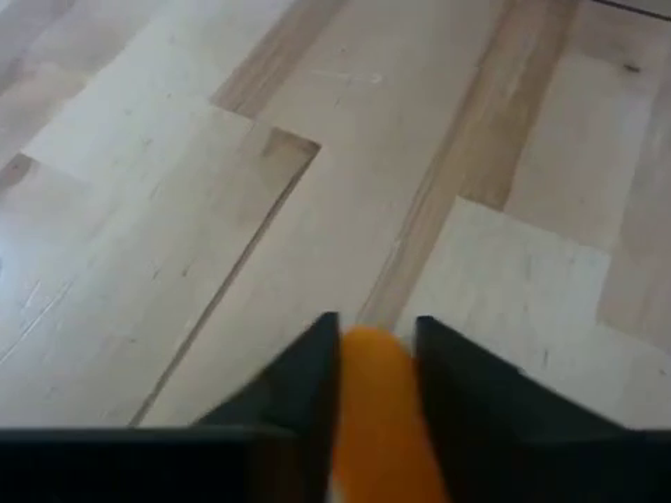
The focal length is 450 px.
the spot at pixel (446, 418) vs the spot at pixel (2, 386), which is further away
The spot at pixel (2, 386) is more distant.
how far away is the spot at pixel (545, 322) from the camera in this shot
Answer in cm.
Maybe 10.5 centimetres.
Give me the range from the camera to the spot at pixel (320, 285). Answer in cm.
The spot at pixel (320, 285) sits about 11.2 centimetres away.
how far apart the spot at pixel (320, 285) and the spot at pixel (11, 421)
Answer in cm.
It's about 7.7 centimetres.
